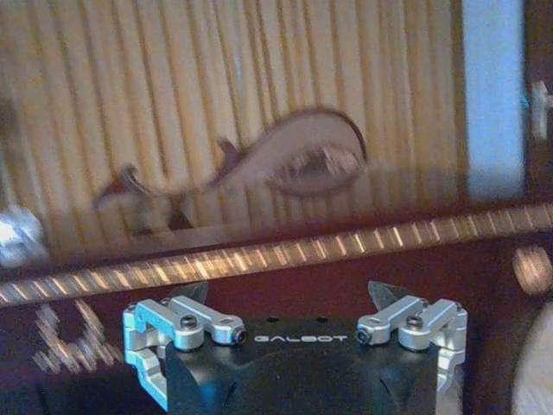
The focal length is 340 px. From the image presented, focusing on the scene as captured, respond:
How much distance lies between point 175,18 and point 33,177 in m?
1.483

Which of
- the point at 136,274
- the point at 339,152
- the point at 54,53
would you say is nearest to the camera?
the point at 136,274

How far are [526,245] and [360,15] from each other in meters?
2.428

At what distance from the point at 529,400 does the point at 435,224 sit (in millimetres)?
1080

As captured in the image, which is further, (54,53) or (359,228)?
(54,53)

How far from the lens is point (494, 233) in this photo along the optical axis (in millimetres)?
376

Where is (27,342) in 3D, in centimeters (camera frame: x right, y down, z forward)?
(-27.8, 15.1, 37.8)

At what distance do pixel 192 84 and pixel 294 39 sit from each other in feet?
2.540

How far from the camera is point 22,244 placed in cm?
45.9

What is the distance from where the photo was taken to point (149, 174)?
2.416 m

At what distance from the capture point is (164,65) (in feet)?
7.527

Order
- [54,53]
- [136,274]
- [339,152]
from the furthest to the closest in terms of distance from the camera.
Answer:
[54,53] > [339,152] > [136,274]

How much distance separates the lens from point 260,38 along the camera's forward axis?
7.610 feet

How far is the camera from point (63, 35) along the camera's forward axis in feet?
7.295

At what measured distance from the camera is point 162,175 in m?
2.422

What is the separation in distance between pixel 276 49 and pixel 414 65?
0.995m

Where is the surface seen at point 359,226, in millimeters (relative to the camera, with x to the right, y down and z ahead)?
(94, 18, 367)

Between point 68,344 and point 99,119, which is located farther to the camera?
point 99,119

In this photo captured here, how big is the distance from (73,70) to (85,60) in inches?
4.14

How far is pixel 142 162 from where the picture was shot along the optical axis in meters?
2.397

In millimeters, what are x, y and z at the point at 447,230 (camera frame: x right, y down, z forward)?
(192, 23, 372)

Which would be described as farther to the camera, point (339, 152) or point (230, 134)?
point (230, 134)

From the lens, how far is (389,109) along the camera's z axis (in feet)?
8.104
